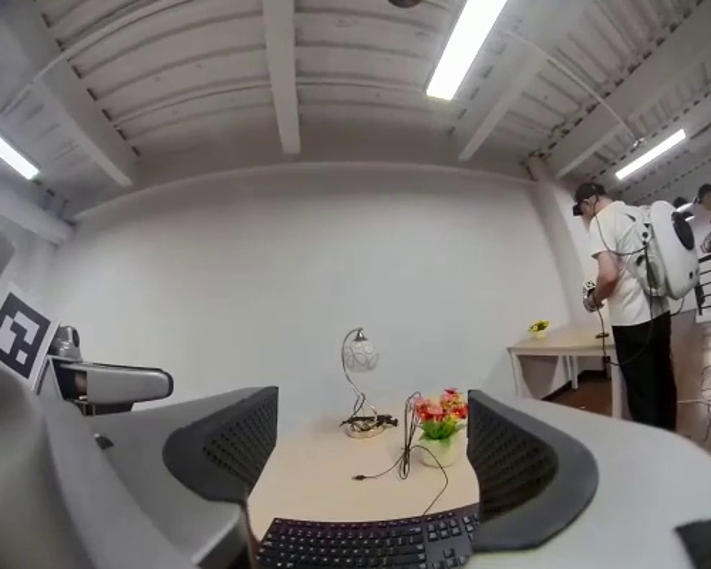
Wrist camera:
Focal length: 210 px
- Say which is nearer to the lens: pixel (511, 172) or pixel (310, 110).
- pixel (310, 110)
- what depth is pixel (206, 167) at
- 5.1 feet
- Which one is more in the foreground, pixel (531, 243) or pixel (519, 349)?
- pixel (519, 349)
- Give me the direct distance from pixel (531, 243) to pixel (519, 349).
- 4.0 feet
- Along the viewing direction, how far away is pixel (185, 293)?
- 4.7 feet
